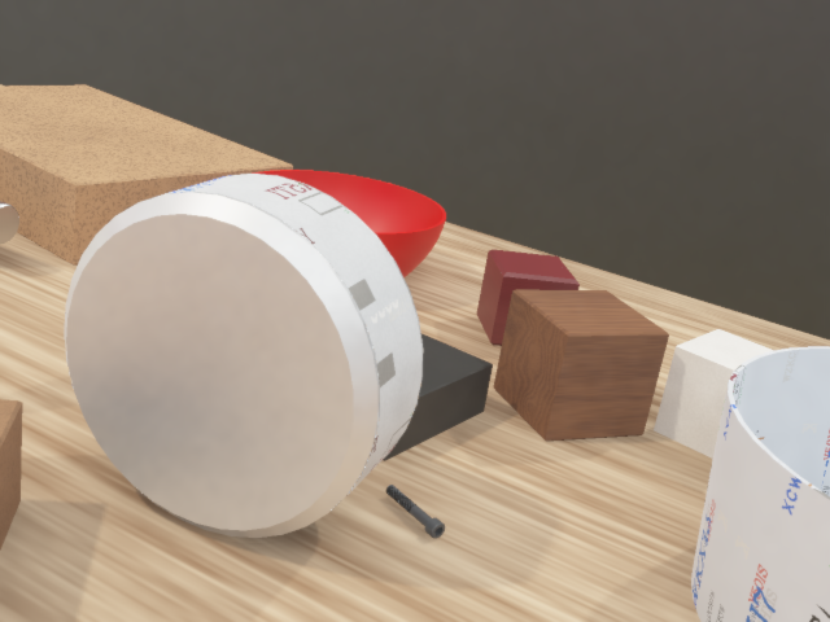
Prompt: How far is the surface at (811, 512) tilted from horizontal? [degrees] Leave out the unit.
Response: 87

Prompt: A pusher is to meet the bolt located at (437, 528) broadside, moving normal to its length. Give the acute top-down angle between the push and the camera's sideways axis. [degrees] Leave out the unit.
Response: 40

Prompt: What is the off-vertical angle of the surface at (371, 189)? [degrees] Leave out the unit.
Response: 10

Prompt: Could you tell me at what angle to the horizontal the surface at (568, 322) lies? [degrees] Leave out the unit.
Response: 1

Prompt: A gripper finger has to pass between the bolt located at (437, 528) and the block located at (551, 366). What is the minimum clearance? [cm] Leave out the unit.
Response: 7

